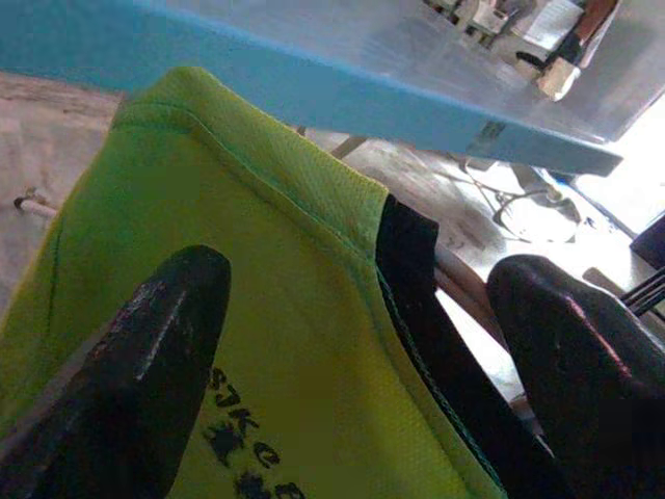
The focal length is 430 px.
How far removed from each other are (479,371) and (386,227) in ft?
0.132

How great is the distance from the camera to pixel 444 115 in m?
0.347

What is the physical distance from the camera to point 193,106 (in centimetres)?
12.9

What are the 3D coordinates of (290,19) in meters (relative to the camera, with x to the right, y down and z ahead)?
(-0.030, -0.153, 0.278)

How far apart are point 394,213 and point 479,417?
5.0 cm

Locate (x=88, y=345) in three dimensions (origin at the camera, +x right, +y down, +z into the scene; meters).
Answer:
(-0.038, 0.015, 0.063)

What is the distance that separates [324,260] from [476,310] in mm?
38

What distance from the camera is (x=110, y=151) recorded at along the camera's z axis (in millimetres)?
145

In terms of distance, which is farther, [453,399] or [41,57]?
[41,57]

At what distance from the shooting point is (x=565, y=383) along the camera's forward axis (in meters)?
0.072

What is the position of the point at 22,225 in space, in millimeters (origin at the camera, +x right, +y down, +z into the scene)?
(-716, -54, 951)

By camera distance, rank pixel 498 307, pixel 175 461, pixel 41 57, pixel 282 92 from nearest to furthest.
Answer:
pixel 175 461 → pixel 498 307 → pixel 41 57 → pixel 282 92

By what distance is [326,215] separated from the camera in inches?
4.07

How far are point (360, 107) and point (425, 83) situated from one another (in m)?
0.070

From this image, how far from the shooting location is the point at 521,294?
87 mm

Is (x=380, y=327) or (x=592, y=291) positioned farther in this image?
(x=380, y=327)

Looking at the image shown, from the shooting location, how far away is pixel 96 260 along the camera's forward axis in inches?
5.98

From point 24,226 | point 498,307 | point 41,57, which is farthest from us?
point 24,226

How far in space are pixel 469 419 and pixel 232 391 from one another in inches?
2.75

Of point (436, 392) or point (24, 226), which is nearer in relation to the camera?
point (436, 392)

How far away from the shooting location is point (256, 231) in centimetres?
11.8

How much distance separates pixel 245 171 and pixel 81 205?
73 mm

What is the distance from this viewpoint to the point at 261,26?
0.241 m
